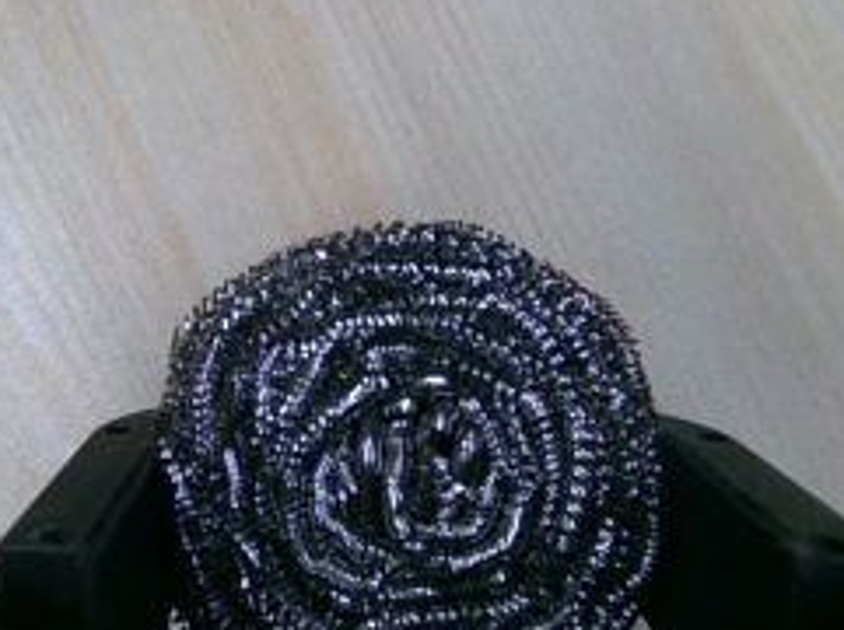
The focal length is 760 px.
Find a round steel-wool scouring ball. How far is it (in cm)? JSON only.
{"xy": [407, 425], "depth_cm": 7.7}
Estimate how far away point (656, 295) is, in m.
0.115
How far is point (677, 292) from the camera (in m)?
0.115
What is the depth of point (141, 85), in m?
0.118
